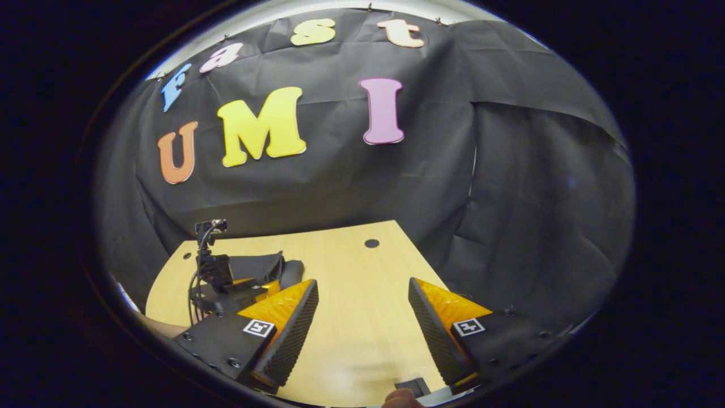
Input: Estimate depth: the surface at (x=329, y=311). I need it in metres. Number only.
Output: 0.376
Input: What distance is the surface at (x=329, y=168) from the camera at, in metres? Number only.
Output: 0.642
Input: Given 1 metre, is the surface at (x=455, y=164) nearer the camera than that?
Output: Yes.
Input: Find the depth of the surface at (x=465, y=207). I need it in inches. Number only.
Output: 32.1
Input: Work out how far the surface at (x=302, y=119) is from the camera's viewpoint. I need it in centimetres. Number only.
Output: 54.6
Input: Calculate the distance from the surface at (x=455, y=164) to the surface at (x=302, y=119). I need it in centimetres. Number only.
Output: 65.1
